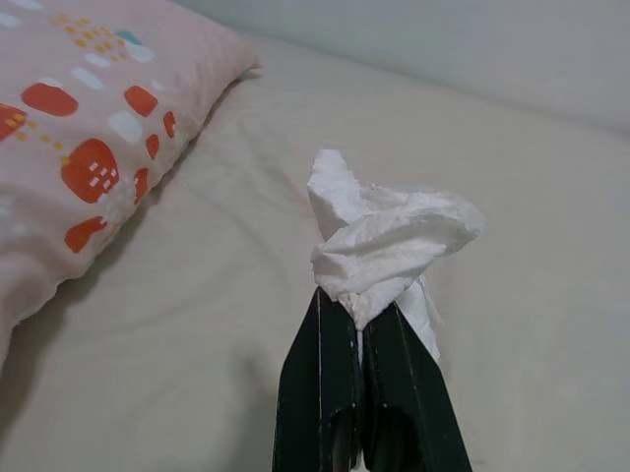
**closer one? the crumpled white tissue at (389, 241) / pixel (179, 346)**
crumpled white tissue at (389, 241)

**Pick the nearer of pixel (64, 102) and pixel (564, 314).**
pixel (64, 102)

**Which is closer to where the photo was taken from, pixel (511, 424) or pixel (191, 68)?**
pixel (511, 424)

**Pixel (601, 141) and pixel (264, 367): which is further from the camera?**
pixel (601, 141)

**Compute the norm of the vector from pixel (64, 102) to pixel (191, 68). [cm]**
20.3

